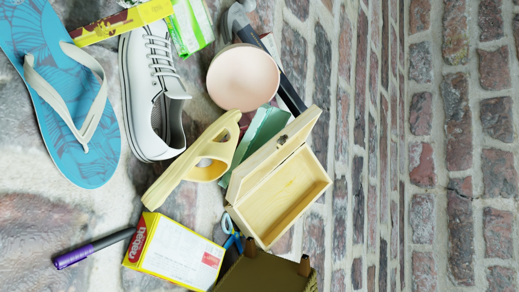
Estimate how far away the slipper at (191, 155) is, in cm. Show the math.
Edge pixels: (241, 114), (147, 209)
Real span parallel to the image plane ≈ 24.0 cm
Span in pixels = sqrt((241 - 147)^2 + (209 - 114)^2) = 134 px
Focal length ≈ 370 px
Depth = focal length * real span / span in pixels = 370 * 24.0 / 134 = 66.3 cm
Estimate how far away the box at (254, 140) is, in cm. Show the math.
Edge pixels: (287, 111), (218, 184)
Real span parallel to the image plane ≈ 21.2 cm
Span in pixels = sqrt((287 - 218)^2 + (184 - 111)^2) = 100 px
Depth = focal length * real span / span in pixels = 370 * 21.2 / 100 = 78.4 cm
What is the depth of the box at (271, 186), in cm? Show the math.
Edge pixels: (321, 111), (225, 209)
Real span parallel to the image plane ≈ 29.7 cm
Span in pixels = sqrt((321 - 225)^2 + (209 - 111)^2) = 137 px
Depth = focal length * real span / span in pixels = 370 * 29.7 / 137 = 80.2 cm
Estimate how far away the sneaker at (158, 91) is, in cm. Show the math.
Edge pixels: (150, 23), (166, 159)
Real span parallel to the image plane ≈ 22.1 cm
Span in pixels = sqrt((166 - 150)^2 + (159 - 23)^2) = 137 px
Depth = focal length * real span / span in pixels = 370 * 22.1 / 137 = 59.7 cm
